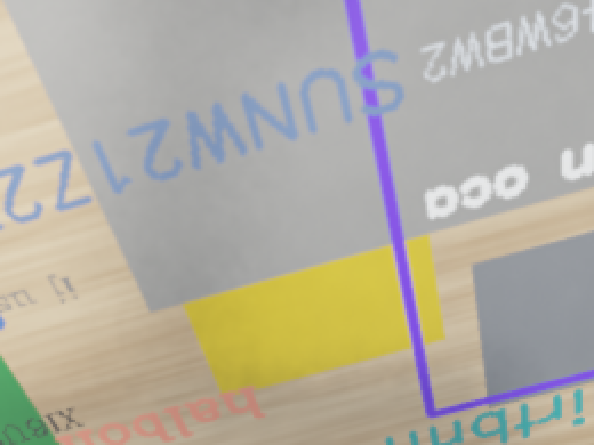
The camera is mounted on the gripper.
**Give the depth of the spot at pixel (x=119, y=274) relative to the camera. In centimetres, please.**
approx. 10.7 centimetres

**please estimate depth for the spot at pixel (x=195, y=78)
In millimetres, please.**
approx. 95 millimetres

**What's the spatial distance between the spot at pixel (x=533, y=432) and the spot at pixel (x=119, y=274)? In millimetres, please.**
approx. 92 millimetres

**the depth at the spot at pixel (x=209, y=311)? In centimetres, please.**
approx. 11.3 centimetres

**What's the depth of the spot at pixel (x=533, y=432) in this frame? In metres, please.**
approx. 0.137 metres

